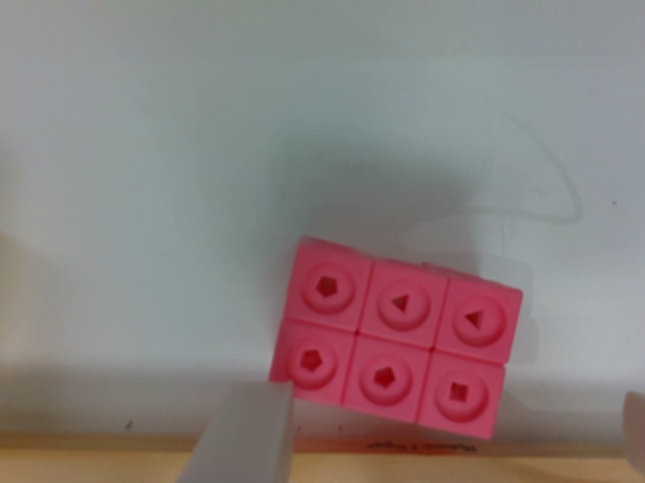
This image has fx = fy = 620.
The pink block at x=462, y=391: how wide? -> 1.9 cm
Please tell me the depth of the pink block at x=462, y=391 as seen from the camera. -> 16.3 cm
